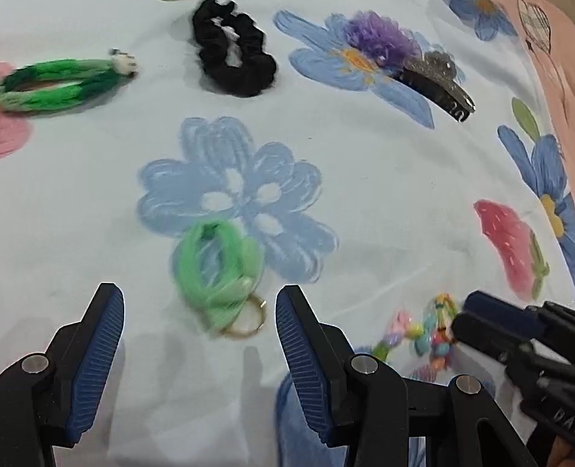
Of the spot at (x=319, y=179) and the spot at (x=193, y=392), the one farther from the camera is the spot at (x=319, y=179).
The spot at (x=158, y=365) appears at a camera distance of 146mm.
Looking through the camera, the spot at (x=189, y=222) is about 183mm away.
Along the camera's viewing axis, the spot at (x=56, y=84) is 178mm out.
